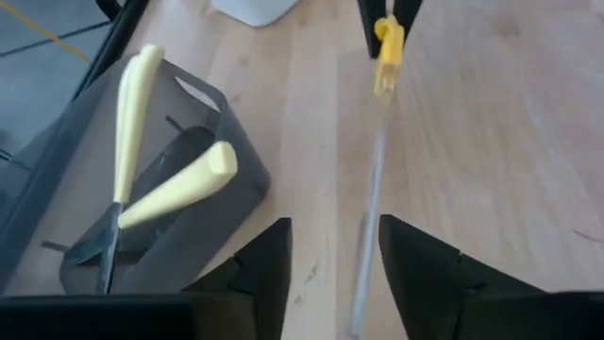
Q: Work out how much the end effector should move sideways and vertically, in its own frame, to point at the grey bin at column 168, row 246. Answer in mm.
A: Left by 88 mm; down by 44 mm
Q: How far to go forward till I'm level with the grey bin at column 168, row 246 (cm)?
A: 5.3 cm
